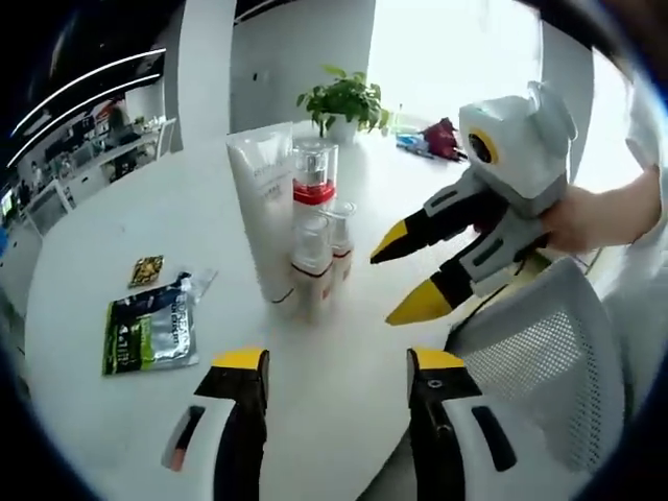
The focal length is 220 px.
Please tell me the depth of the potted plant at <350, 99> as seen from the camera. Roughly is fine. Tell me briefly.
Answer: Close to 0.73 m.
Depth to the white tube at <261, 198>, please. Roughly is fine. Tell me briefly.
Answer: The white tube at <261, 198> sits about 0.14 m away.
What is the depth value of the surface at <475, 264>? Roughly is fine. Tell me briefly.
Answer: About 0.13 m from the camera.
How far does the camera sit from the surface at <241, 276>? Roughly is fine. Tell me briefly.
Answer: 0.27 m or so.
